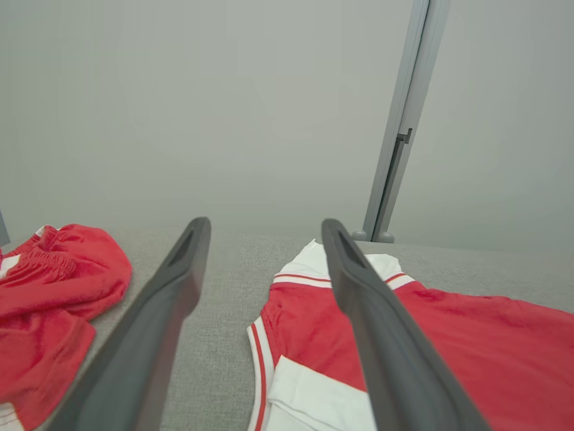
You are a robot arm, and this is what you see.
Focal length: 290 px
**Question:** Which is at a greater distance from the camera, point column 437, row 307 or point column 211, row 363?
**Answer:** Point column 437, row 307.

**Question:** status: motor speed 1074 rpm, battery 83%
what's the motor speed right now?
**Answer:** the motor speed is 1074 rpm.

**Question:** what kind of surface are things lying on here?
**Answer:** a flat grey surface

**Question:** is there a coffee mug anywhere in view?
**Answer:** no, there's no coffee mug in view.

**Question:** For this image, determine the depth of point column 304, row 33. (Unit: millimeters)
**Answer:** Approximately 568mm.

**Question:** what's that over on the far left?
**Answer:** it's a crumpled piece of red fabric with some white on it, probably clothing.

**Question:** the point at pixel column 461, row 342 further than 500mm from cam
Write 1 for yes and 0 for no.
**Answer:** 0

